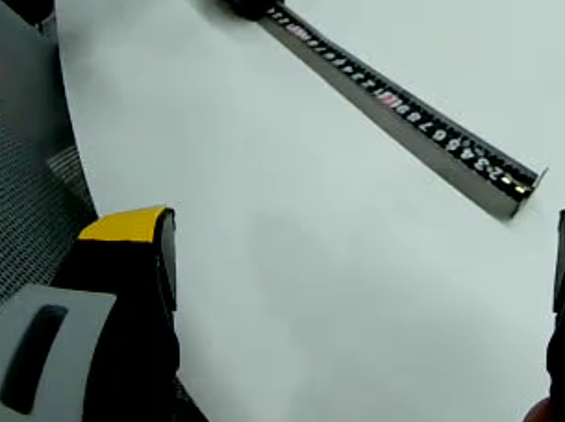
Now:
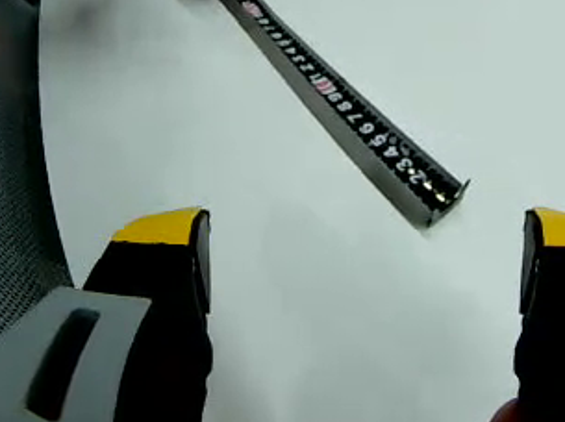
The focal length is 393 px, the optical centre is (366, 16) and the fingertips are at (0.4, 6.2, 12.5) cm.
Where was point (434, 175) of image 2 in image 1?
[511, 170]
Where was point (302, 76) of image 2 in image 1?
[365, 92]
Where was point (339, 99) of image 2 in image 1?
[407, 110]
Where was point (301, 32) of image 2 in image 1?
[353, 52]
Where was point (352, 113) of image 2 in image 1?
[423, 123]
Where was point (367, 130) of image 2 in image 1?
[440, 137]
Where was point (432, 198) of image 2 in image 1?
[513, 191]
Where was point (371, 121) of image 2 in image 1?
[442, 128]
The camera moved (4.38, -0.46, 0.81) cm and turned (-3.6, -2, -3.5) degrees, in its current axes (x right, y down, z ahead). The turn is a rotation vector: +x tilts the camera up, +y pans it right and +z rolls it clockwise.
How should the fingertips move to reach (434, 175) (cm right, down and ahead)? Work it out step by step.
Match in image 1: (511, 170)
Lens distortion: too large to triangulate
Depth ≈ 18.3 cm
Right of the camera ≈ 3.4 cm
Down from the camera ≈ 8.0 cm
From the fingertips = (right, down, depth) − fingertips = (3.4, 8.0, 18.3) − (0.4, 6.2, 12.5) = (3.0, 1.8, 5.8) cm
Would the fingertips close on that exact spot? no
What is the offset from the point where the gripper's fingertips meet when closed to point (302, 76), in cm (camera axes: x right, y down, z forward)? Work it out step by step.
Match in image 1: (365, 92)
Lens distortion: small
With the camera's turn undone = (365, 92) rotated by (3.6, 2, 3.5) degrees = (375, 67)
Shift in x = 375 − 302 = 73 px
Pixels from centre = 375 − 366 = 9 px
Depth = (focal length × move right − pixels from centre × move ahead) / shift = (393 × 4.38 − 9 × 0.81) / 73 = (1721.34 − 7.29) / 73 = 1714.05 / 73 = 23.5 cm
Right of the camera ≈ -3.9 cm
Down from the camera ≈ 3.7 cm
From the fingertips = (right, down, depth) − fingertips = (-3.9, 3.7, 23.5) − (0.4, 6.2, 12.5) = (-4.3, -2.5, 11.0) cm
Would the fingertips close on that exact spot? no
